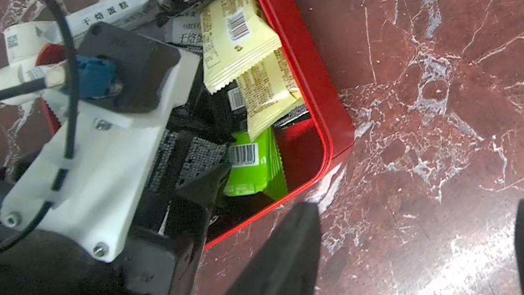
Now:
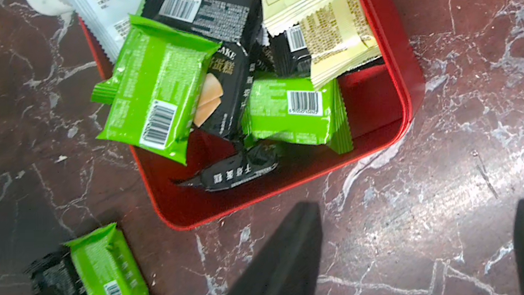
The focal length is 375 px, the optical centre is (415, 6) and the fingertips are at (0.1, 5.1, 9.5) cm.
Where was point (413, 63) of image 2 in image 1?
[343, 114]
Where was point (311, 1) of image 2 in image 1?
[243, 62]
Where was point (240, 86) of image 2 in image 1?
[186, 146]
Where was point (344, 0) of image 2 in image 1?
[275, 60]
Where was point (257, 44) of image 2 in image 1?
[203, 106]
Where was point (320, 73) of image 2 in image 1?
[255, 126]
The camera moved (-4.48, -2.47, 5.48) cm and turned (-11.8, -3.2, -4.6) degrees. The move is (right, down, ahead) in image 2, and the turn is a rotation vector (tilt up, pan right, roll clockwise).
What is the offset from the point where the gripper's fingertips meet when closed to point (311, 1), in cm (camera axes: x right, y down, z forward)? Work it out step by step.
Match in image 1: (243, 62)
Lens distortion: small
Corrected for the turn = (243, 62) rotated by (11.8, 3.2, 4.6) degrees = (268, -29)
Parallax in x = 268 - 311 = -43 px
Pixels from centre = 268 - 415 = -147 px
Depth = (focal length * move right - pixels from centre * move ahead) / parallax = (375 * (-4.48) - (-147) * 5.48) / (-43) = (-1680 - (-805.56)) / (-43) = -874.44 / (-43) = 20.3 cm
Right of the camera = (x - centre x) * depth / focal length = (311 - 415) * 20.3 / 375 = -5.6 cm
Down from the camera = (y - centre y) * depth / focal length = (1 - 6) * 20.3 / 375 = -0.3 cm
Offset = (right, down, depth) - fingertips = (-5.6, -0.3, 20.3) - (0.1, 5.1, 9.5) = (-5.7, -5.4, 10.8) cm
Between the fingers? no
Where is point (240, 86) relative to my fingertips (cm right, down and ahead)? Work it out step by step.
Match in image 1: (186, 146)
Lens distortion: small, but non-square pixels can throw off triangulation
Depth by eye ≈ 24.8 cm
Right of the camera ≈ -11.6 cm
Down from the camera ≈ 4.9 cm
Offset = (right, down, depth) - fingertips = (-11.6, 4.9, 24.8) - (0.1, 5.1, 9.5) = (-11.7, -0.2, 15.3) cm
Between the fingers? no
